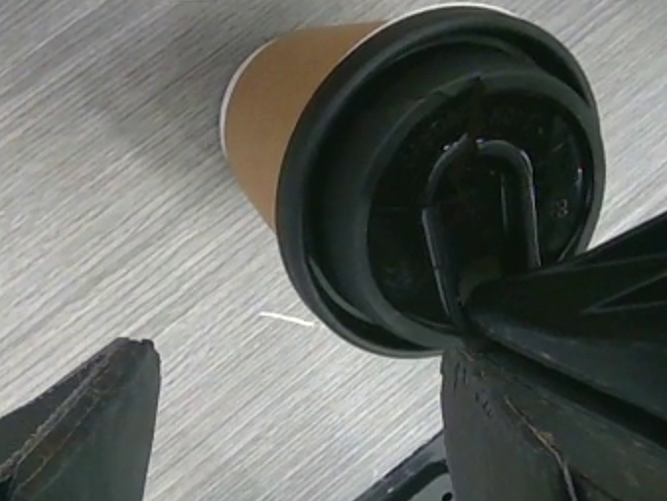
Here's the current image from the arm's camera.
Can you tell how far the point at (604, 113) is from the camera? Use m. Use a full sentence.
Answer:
The depth of the point at (604, 113) is 0.329 m.
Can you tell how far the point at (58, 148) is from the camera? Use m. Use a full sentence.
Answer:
The depth of the point at (58, 148) is 0.243 m.
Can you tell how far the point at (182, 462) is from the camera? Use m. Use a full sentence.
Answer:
The depth of the point at (182, 462) is 0.305 m.
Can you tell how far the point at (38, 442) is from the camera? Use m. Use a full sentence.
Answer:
The depth of the point at (38, 442) is 0.091 m.
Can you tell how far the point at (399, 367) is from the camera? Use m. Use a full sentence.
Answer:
The depth of the point at (399, 367) is 0.333 m.
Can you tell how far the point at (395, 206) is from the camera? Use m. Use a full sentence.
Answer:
The depth of the point at (395, 206) is 0.175 m.
